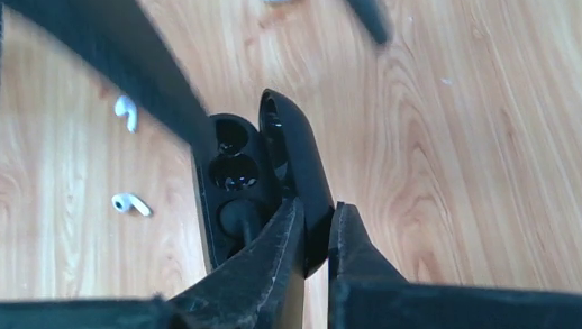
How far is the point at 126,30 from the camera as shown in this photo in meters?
0.11

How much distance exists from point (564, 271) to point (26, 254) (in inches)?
16.57

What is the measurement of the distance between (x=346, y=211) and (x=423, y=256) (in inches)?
8.80

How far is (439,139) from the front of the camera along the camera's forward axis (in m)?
0.35

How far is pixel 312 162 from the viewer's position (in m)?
0.15

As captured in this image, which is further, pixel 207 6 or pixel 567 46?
pixel 207 6

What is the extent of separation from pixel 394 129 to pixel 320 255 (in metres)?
0.28

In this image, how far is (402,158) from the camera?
14.08 inches

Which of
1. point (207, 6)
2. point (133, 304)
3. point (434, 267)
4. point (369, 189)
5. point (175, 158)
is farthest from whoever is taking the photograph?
point (207, 6)

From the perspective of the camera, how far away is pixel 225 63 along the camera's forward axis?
0.43 metres

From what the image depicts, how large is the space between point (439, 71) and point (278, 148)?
0.846 ft

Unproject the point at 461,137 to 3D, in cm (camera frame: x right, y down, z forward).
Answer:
(12.7, -2.0, 34.9)

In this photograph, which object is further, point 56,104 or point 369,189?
point 56,104

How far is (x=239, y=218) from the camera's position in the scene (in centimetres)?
14.9

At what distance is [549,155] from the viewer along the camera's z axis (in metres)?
0.33

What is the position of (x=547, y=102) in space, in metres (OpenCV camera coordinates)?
(0.189, -0.045, 0.338)

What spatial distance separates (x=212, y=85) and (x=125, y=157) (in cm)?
9.7

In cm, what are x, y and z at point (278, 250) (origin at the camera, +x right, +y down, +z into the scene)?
(-0.2, 1.8, 10.2)

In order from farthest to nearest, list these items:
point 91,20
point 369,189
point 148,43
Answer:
point 369,189 > point 148,43 > point 91,20

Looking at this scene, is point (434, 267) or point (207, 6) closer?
point (434, 267)

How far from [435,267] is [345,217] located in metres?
0.23

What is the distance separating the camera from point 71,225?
1.385 ft

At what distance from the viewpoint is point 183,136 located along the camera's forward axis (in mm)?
110
